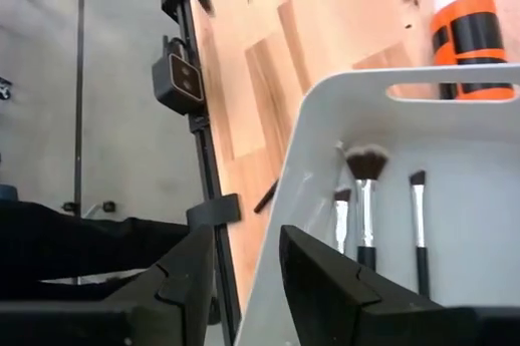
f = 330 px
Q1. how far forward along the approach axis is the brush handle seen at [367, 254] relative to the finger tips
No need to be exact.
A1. 4 inches

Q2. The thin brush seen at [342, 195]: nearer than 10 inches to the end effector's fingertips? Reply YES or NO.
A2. YES

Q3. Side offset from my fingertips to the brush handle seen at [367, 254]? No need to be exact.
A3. right 4 inches

